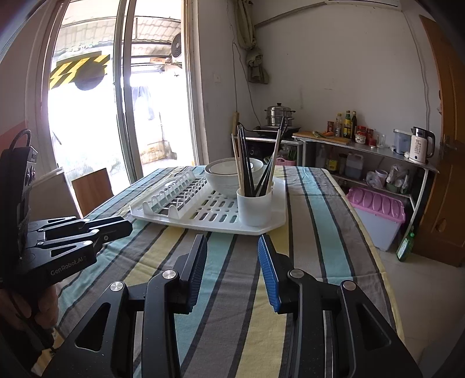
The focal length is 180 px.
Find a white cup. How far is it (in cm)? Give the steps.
Pixel: (254, 209)
Edges: (238, 207), (271, 208)
Apparent size = √((271 − 238)² + (208 − 207)²) = 33 px
True size ≈ 6.4 cm
Depth = focal length × true size / apparent size = 180 × 6.4 / 33 = 34.9 cm
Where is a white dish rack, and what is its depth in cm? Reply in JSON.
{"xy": [183, 189], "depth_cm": 53.5}
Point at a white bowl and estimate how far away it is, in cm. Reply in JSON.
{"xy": [225, 183], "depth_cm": 41.8}
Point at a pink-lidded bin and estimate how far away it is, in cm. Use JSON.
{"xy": [381, 214], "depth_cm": 91.7}
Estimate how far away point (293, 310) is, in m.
0.07
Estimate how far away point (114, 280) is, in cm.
22.8
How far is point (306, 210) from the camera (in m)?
0.39
